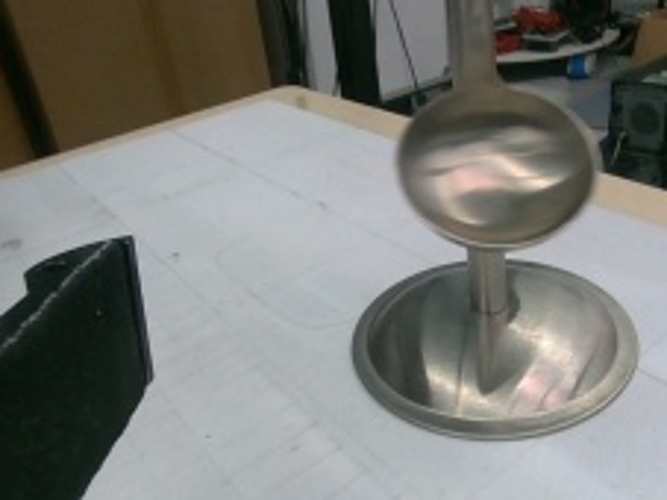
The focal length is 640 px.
Prompt: how much further back is pixel x=36, y=30 compared to pixel x=80, y=442
Use centimetres.
Response: By about 173.8 cm.

Prompt: Say how far pixel x=36, y=30 is from pixel x=107, y=154. Use centimetres.
Response: ~134.7 cm

Prompt: Check whether the distance from the camera to pixel x=368, y=392 is below 10 cm.
Response: No.

Prompt: Quick one: depth of pixel x=592, y=354 (centimetres)?
Response: The depth is 29.0 cm.

Prompt: how far away is pixel x=368, y=392 from pixel x=54, y=169
Use centimetres.
Response: Somewhere around 52.2 cm.

Prompt: How far off is pixel x=195, y=233 from whoever took this picture (centimetres)?
Response: Estimated at 50.2 cm.

Prompt: depth of pixel x=107, y=154
Use centimetres.
Response: Somewhere near 70.7 cm.

Prompt: Let me know the depth of pixel x=54, y=169. Use centimetres.
Response: 69.4 cm from the camera.

